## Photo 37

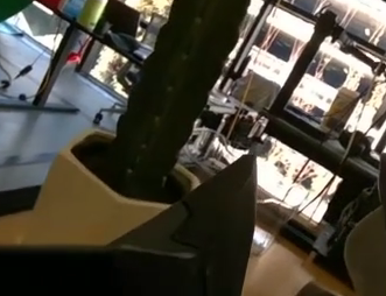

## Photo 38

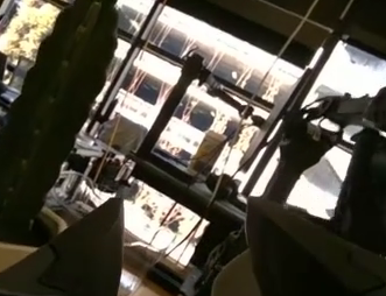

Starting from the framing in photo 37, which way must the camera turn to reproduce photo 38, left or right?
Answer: Right.
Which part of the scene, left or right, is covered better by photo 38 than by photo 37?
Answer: Right.
